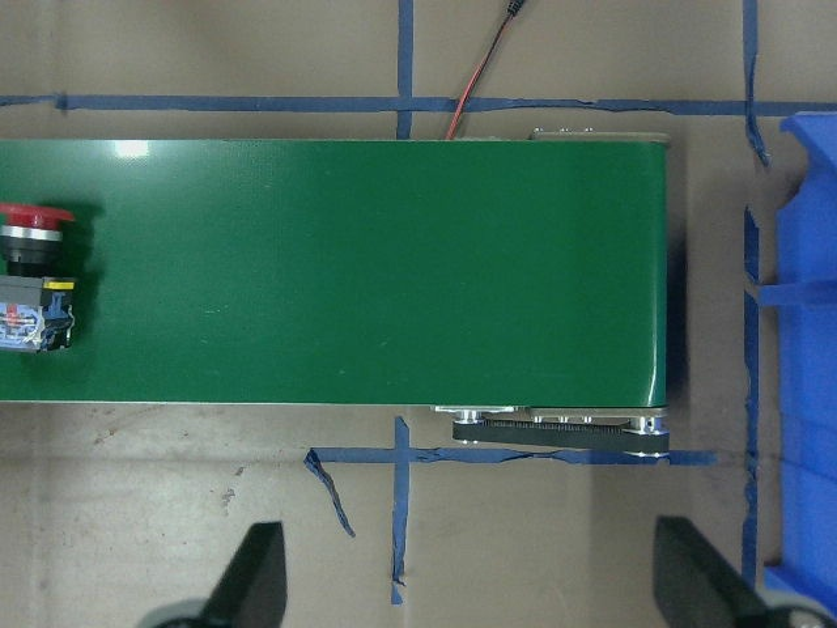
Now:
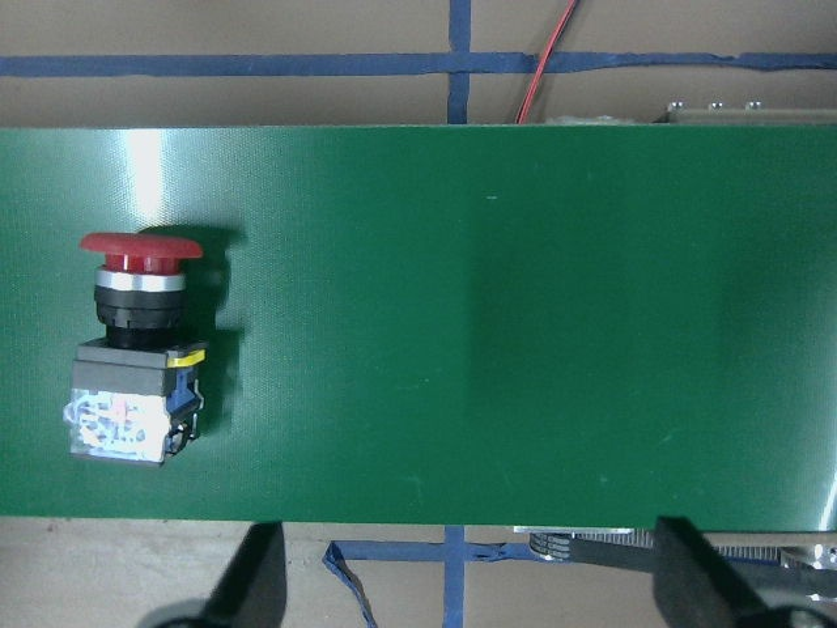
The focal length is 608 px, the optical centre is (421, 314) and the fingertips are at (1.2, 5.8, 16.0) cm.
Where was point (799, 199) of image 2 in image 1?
[617, 188]
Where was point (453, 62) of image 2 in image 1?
[400, 103]
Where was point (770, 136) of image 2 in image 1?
[596, 149]
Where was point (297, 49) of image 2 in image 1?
[291, 93]
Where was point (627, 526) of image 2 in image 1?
[510, 404]
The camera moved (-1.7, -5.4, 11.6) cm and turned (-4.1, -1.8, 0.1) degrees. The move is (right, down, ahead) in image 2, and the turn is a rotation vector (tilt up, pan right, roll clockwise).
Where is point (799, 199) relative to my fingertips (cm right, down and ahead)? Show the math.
Match in image 1: (617, 188)
Lens distortion: small
With the camera's turn undone = (617, 188) rotated by (4.1, 1.8, -0.1) degrees = (642, 140)
Disparity in x = 642 − 799 = -157 px
Pixels from centre = 642 − 421 = 221 px
Depth = (focal length × move right − pixels from centre × move ahead) / disparity = (608 × (-1.7) − 221 × 11.6) / (-157) = (-1033.6 − 2563.6) / (-157) = -3597.2 / (-157) = 22.9 cm
Right of the camera = (x − centre x) × depth / focal length = (799 − 421) × 22.9 / 608 = 14.2 cm
Down from the camera = (y − centre y) × depth / focal length = (199 − 314) × 22.9 / 608 = -4.3 cm
Offset = (right, down, depth) − fingertips = (14.2, -4.3, 22.9) − (1.2, 5.8, 16.0) = (13.0, -10.1, 6.9) cm
If I closed now, would that point be between the fingertips? no
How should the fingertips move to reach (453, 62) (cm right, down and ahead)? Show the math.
Match in image 1: (400, 103)
Lens distortion: small
With the camera's turn undone = (400, 103) rotated by (4.1, 1.8, -0.1) degrees = (418, 53)
Disparity in x = 418 − 453 = -35 px
Pixels from centre = 418 − 421 = -3 px
Depth = (focal length × move right − pixels from centre × move ahead) / disparity = (608 × (-1.7) − (-3) × 11.6) / (-35) = (-1033.6 − (-34.8)) / (-35) = -998.8 / (-35) = 28.5 cm
Right of the camera = (x − centre x) × depth / focal length = (453 − 421) × 28.5 / 608 = 1.5 cm
Down from the camera = (y − centre y) × depth / focal length = (62 − 314) × 28.5 / 608 = -11.8 cm
Offset = (right, down, depth) − fingertips = (1.5, -11.8, 28.5) − (1.2, 5.8, 16.0) = (0.3, -17.6, 12.5) cm
If I closed now, would that point be between the fingertips? no
